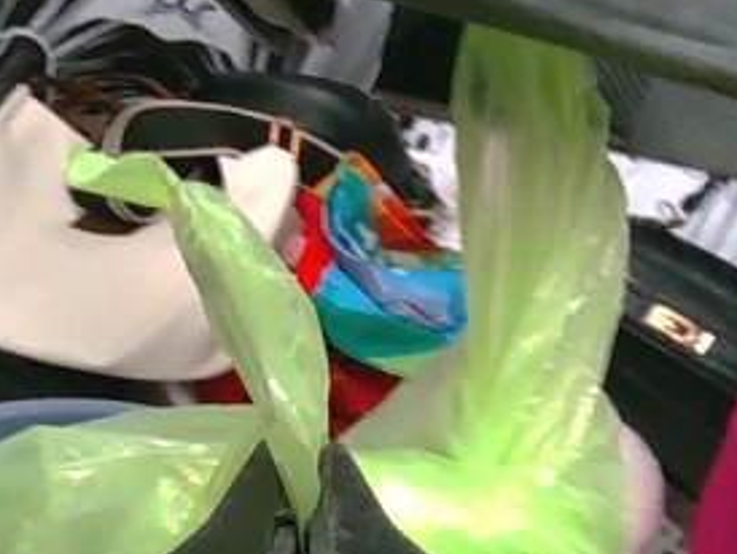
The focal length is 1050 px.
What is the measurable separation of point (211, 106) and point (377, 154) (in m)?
0.14

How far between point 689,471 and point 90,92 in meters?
0.53

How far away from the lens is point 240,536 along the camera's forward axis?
0.10 m

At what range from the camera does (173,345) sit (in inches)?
26.02

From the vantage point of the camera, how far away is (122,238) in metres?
0.75

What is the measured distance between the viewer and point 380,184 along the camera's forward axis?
0.83 m

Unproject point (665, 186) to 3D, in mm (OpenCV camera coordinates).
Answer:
(222, -67, 806)

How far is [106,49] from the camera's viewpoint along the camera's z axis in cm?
84.8

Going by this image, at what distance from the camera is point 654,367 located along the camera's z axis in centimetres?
70.6

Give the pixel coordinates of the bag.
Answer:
(512, 480)

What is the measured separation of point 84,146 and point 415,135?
307 mm

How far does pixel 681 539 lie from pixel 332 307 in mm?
293

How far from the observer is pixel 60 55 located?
32.47 inches

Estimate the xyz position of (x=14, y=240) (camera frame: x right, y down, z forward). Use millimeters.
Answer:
(-251, -26, 730)

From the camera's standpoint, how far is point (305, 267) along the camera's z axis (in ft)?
2.48
